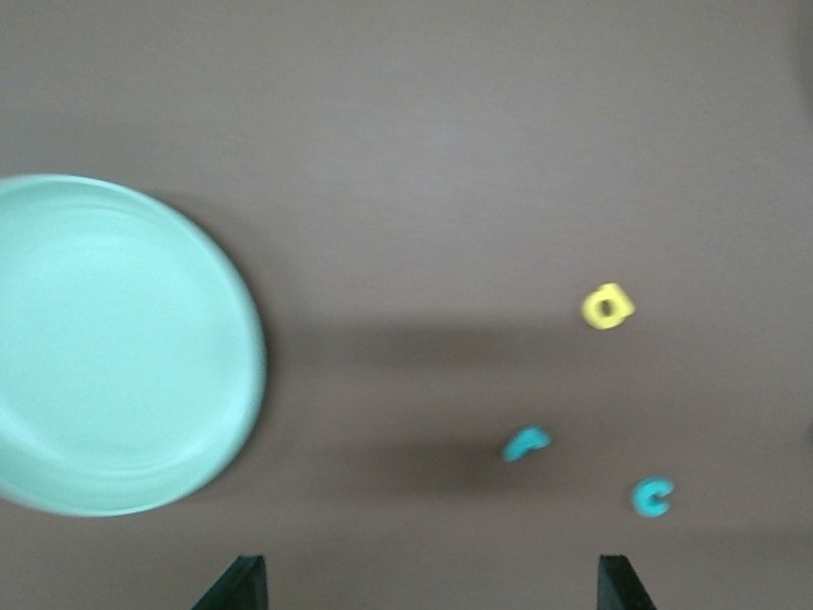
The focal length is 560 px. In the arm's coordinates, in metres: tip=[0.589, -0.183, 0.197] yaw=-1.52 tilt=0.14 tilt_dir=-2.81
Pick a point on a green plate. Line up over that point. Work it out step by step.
Green plate: at (134, 344)
Where the gripper would land: (439, 381)
Gap right in the picture ≈ -0.186 m
Gap up in the picture ≈ 0.030 m
Picture right, in the arm's axes = (cos(yaw), sin(yaw)) = (cos(-1.52), sin(-1.52)) = (0.051, -0.999)
Picture up, in the arm's axes = (-sin(yaw), cos(yaw)) = (0.999, 0.051)
Move = gap right × picture right + gap up × picture up = -0.186 × (0.051, -0.999) + 0.030 × (0.999, 0.051) = (0.020, 0.187) m
Target = tip + move = (0.589, -0.183) + (0.020, 0.187) = (0.609, 0.004) m
Length of the move = √(0.020² + 0.187²) = 0.188 m
Lined up before moving (within 0.02 m)? 0.188 ≥ 0.02, so no
